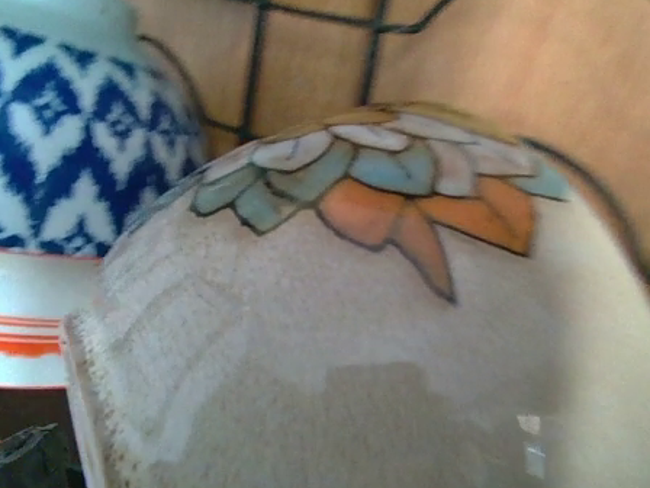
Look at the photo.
| the spot at (443,76) camera range | 5.8 inches |
| range offset the spot at (170,176) behind the spot at (250,230) | 2.2 inches |
| the spot at (581,37) → the spot at (170,176) length | 3.9 inches |
| the spot at (225,177) distance from viewpoint | 3.8 inches |
